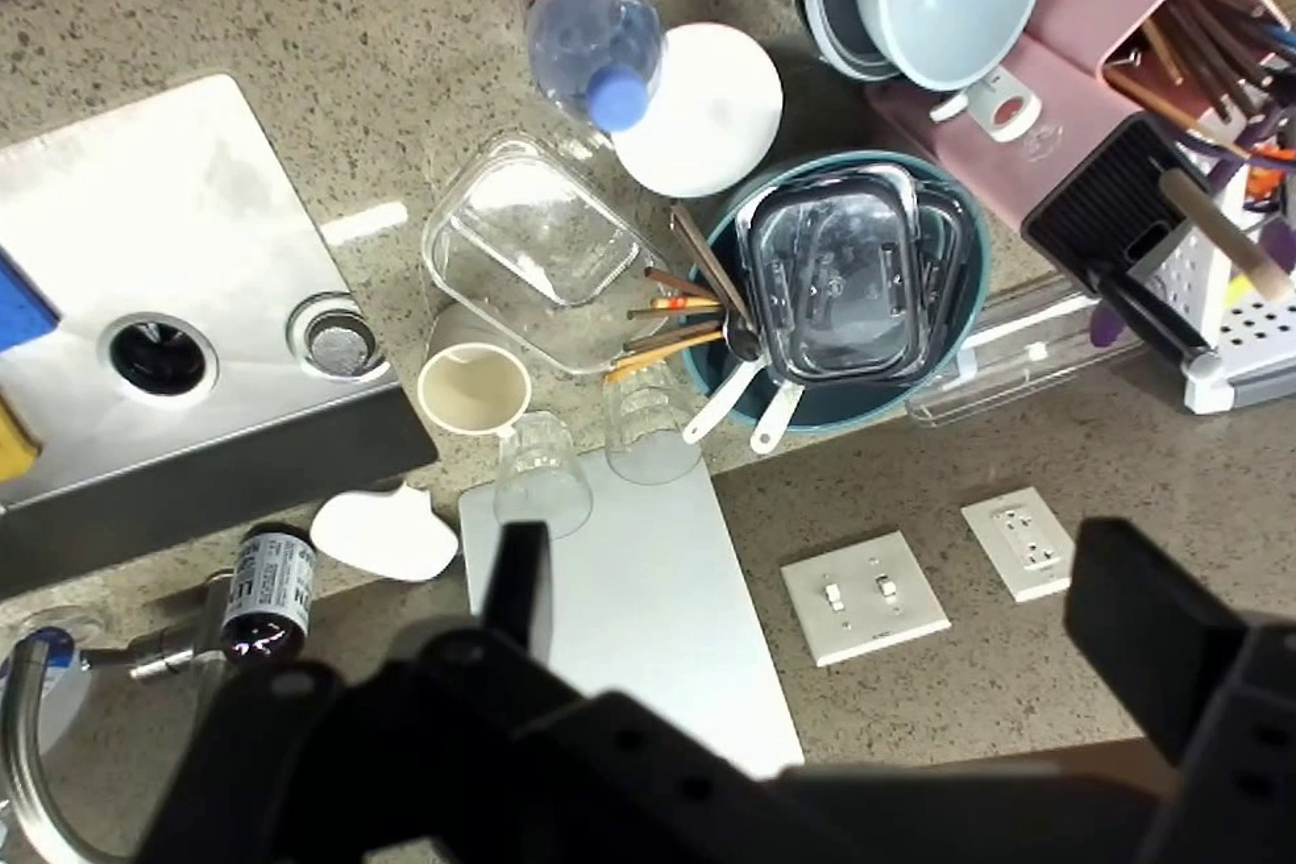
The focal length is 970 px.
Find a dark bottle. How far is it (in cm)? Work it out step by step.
Pixel: (265, 623)
Endpoints: (230, 589), (311, 599)
Apparent size = sqrt((311 - 230)^2 + (599 - 589)^2) = 82 px
True size: about 7.2 cm
Distance from the camera = focal length * true size / apparent size = 970 * 7.2 / 82 = 85.2 cm
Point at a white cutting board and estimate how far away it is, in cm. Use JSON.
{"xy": [657, 636], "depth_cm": 81.8}
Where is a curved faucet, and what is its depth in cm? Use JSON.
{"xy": [177, 649], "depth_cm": 94.3}
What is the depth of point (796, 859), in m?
0.074
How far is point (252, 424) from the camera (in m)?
1.056
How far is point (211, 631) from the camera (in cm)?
90.4
